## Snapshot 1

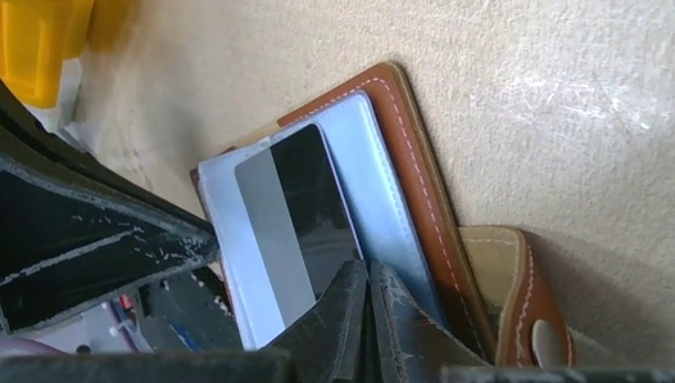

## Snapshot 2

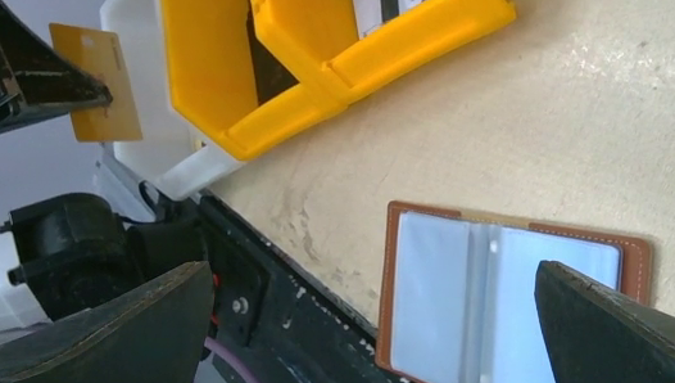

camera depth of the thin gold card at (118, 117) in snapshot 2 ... 412 millimeters
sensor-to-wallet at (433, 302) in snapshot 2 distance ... 312 millimeters
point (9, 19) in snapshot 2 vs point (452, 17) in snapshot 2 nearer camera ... point (452, 17) in snapshot 2
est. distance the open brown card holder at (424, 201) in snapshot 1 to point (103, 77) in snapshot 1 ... 269 millimeters
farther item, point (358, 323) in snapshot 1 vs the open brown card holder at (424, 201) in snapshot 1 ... the open brown card holder at (424, 201) in snapshot 1
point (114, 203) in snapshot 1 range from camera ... 211 millimeters
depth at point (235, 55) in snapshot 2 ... 431 millimeters
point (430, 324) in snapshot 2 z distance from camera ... 313 millimeters
